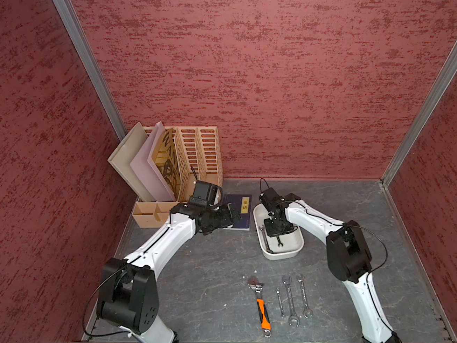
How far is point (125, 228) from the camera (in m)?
1.112
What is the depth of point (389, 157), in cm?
117.3
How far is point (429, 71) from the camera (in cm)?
87.7
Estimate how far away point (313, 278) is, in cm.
92.3
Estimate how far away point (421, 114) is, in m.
0.973
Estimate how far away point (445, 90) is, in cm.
89.3
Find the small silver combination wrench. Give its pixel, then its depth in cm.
(283, 314), 84.1 cm
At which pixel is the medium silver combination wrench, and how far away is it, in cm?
(307, 311), 84.4 cm
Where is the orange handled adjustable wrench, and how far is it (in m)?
(254, 284), 0.895 m
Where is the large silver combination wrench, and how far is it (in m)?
(294, 321), 0.824 m
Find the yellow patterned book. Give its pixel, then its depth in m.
(166, 159), 1.014 m
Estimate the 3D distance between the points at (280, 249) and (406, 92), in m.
0.749
